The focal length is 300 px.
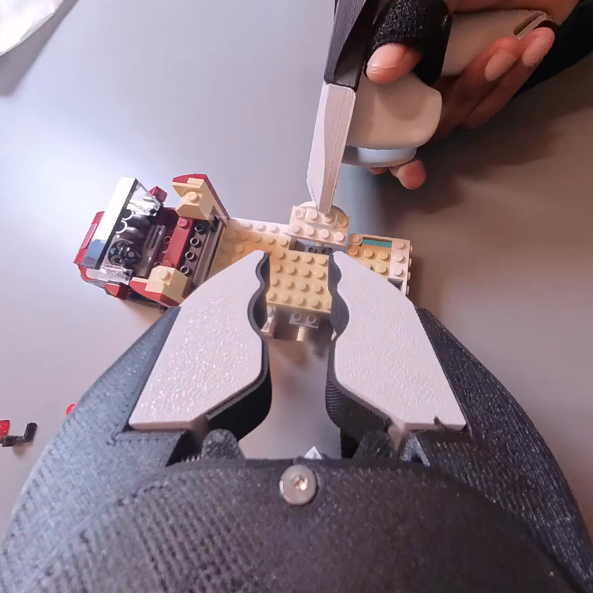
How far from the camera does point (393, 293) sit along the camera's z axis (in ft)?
0.330

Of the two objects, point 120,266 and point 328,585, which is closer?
point 328,585

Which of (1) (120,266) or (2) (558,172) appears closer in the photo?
(1) (120,266)

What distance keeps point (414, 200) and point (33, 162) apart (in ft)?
0.965

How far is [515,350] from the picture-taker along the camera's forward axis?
0.535 feet

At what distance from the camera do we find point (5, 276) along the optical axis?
0.689ft

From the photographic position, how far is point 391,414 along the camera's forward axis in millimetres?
66

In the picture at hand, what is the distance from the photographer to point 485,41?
0.465 ft

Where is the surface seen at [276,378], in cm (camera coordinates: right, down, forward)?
(-1.1, 4.5, 17.3)

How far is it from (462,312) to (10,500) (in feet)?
0.858

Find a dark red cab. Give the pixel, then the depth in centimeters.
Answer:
(141, 239), 16.6 centimeters

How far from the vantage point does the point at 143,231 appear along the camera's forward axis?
0.165m

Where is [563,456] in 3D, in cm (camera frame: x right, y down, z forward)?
(12.6, 7.5, 14.8)

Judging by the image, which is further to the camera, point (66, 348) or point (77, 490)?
point (66, 348)

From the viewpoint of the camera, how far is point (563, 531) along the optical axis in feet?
0.165

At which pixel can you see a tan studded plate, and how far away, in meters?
(299, 280), 0.167 meters

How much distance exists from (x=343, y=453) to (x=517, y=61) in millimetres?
208

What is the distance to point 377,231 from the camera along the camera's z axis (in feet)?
0.628

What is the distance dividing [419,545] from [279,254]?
14.1 centimetres
